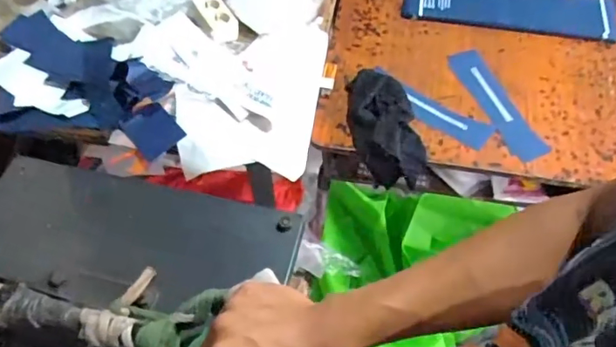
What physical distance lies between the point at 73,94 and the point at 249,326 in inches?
25.20

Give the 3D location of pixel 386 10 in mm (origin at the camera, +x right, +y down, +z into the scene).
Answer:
(161, -331, 1025)

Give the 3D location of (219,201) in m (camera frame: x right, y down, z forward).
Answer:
(-0.110, 0.035, 0.625)

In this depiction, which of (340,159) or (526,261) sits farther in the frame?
(340,159)

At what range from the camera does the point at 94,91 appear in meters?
0.872

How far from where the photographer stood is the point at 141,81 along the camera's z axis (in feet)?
2.734

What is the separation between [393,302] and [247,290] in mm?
127

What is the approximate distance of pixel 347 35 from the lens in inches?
39.00

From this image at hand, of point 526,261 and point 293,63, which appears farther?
point 293,63

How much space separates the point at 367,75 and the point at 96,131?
1.563 feet

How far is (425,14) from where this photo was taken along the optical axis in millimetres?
1015

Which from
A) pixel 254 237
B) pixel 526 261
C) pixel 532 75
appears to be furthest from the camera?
pixel 532 75

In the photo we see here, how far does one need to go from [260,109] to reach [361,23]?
311 millimetres

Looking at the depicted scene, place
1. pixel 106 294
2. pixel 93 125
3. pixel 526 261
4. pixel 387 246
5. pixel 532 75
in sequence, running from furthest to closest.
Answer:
1. pixel 387 246
2. pixel 532 75
3. pixel 93 125
4. pixel 106 294
5. pixel 526 261

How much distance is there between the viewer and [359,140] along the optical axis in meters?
0.864

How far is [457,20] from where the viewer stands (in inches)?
39.48

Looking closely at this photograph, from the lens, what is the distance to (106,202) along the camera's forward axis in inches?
24.47

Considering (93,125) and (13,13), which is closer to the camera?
(93,125)

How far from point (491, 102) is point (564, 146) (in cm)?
14.3

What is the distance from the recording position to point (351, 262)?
52.31 inches

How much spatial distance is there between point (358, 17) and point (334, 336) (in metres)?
0.747

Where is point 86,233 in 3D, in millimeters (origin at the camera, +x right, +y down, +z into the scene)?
(-265, 72, 603)

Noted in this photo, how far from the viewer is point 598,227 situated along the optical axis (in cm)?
36.0
